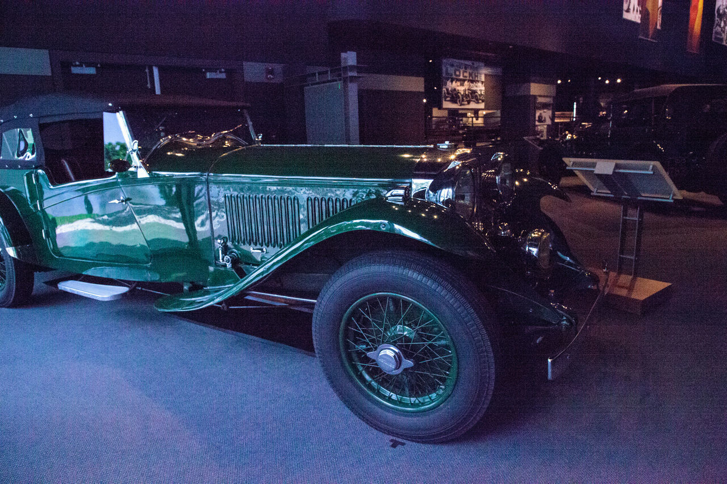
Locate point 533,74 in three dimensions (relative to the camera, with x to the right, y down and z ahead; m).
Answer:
(5.04, -4.99, 14.22)

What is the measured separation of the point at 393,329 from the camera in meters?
2.15

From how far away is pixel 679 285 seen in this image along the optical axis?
395 cm

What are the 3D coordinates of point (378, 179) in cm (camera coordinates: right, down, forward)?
(8, -32, 248)

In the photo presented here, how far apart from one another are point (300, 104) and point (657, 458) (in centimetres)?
838

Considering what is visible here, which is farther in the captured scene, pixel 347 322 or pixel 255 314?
pixel 255 314

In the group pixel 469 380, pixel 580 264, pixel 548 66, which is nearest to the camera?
pixel 469 380

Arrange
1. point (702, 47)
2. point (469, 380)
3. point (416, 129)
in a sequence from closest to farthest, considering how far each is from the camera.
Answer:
point (469, 380)
point (416, 129)
point (702, 47)

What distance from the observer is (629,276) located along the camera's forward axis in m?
3.73

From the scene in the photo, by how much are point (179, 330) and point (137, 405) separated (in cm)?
98

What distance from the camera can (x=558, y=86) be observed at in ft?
66.9

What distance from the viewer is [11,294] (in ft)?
12.4

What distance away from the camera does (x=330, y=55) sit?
32.1ft

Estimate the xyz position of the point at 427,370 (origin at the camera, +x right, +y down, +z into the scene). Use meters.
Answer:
(0.29, 0.58, 2.15)

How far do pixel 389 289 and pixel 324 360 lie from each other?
0.50 metres

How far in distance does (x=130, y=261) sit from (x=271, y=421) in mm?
1683

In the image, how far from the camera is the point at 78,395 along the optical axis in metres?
2.55

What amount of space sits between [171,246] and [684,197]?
850 cm

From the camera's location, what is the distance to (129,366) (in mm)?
2877

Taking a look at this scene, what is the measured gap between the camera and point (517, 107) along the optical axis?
572 inches

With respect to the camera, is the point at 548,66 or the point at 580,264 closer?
the point at 580,264

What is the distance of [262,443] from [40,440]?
1.02 m
